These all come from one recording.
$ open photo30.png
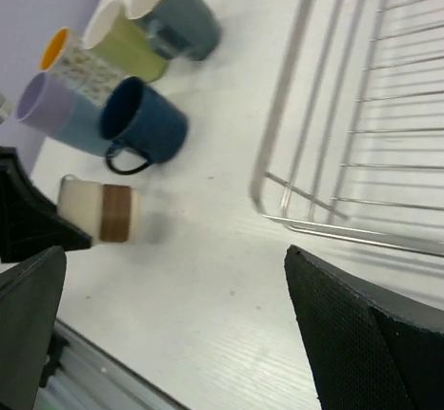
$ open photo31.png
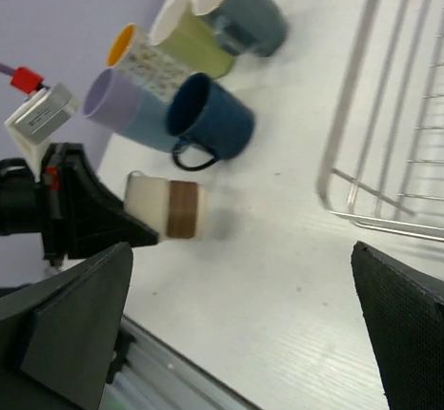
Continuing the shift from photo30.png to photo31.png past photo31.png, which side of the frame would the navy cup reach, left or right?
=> right
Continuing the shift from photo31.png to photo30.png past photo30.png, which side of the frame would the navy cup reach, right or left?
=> left
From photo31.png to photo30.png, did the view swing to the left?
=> no
